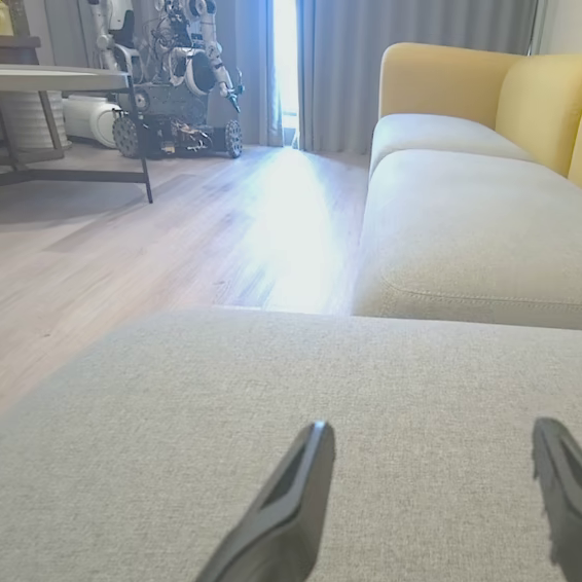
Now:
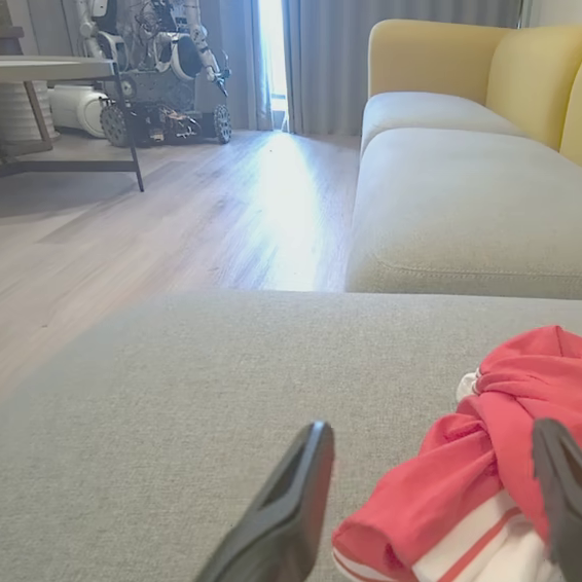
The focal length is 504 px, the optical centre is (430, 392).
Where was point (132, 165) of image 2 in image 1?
[142, 176]
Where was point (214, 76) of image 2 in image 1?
[227, 92]
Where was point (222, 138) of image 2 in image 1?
[233, 152]
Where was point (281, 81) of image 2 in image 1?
[293, 99]
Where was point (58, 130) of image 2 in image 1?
[70, 139]
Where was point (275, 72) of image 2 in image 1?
[287, 90]
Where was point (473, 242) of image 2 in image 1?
[483, 267]
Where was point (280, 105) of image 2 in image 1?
[291, 122]
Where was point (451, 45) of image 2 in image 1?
[462, 70]
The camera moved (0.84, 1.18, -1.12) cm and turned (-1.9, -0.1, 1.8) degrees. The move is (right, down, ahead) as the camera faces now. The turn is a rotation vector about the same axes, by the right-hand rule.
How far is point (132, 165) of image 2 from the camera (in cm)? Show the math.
Match in image 1: (142, 176)
Lens distortion: too large to triangulate
Depth ≈ 196.6 cm
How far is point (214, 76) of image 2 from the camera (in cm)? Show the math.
Match in image 1: (227, 92)
Lens distortion: too large to triangulate
Depth ≈ 283.4 cm
